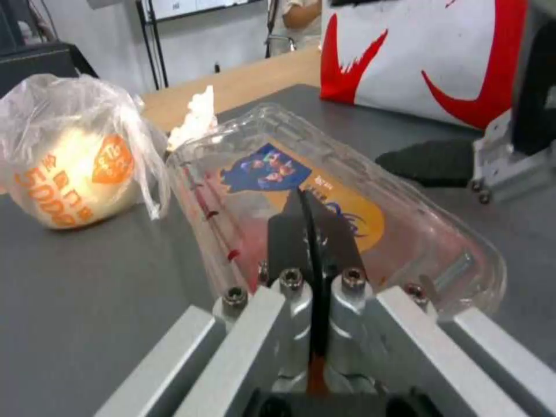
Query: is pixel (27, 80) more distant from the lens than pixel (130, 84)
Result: no
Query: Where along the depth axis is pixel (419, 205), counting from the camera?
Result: The depth is 200 mm.
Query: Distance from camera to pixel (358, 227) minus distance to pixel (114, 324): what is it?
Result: The gap is 44 mm.
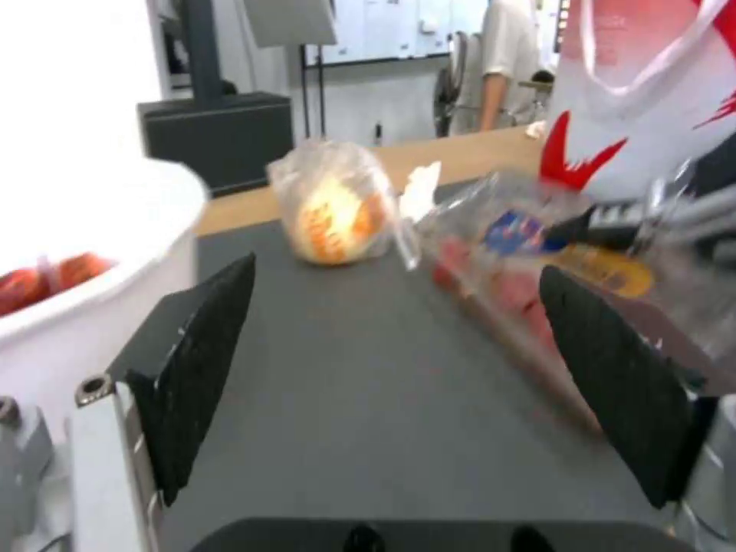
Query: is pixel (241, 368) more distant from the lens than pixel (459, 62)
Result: no
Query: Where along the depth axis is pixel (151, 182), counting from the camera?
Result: The depth is 234 mm.
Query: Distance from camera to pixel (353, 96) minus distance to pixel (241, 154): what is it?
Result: The gap is 2471 mm.
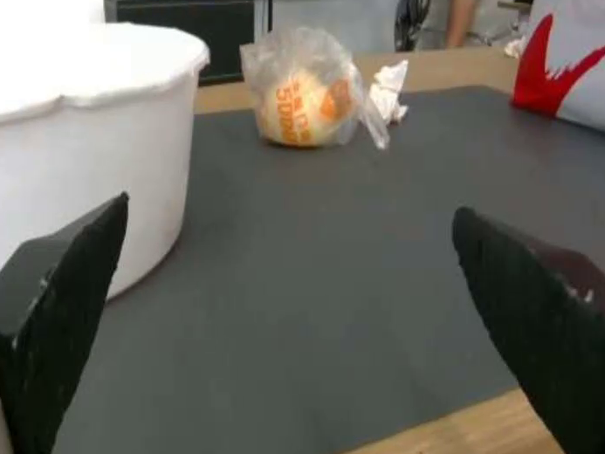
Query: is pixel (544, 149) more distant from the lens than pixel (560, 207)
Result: yes
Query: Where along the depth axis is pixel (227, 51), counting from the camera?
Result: The depth is 597 mm.
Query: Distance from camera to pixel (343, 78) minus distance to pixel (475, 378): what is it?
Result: The gap is 194 mm.
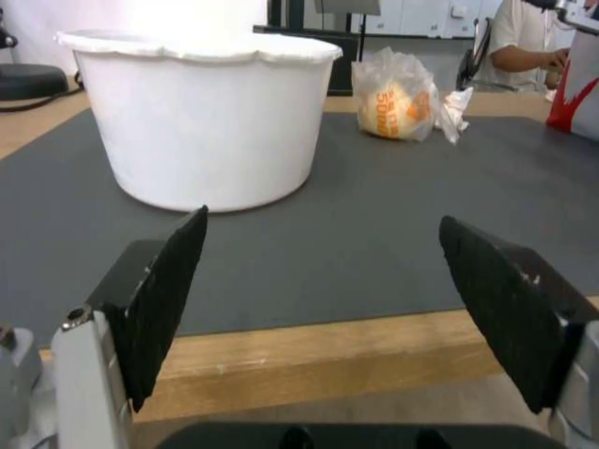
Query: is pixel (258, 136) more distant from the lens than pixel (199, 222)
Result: yes
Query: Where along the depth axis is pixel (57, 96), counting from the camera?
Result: The depth is 482 mm.
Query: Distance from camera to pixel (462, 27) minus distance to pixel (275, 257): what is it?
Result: The gap is 2631 mm.
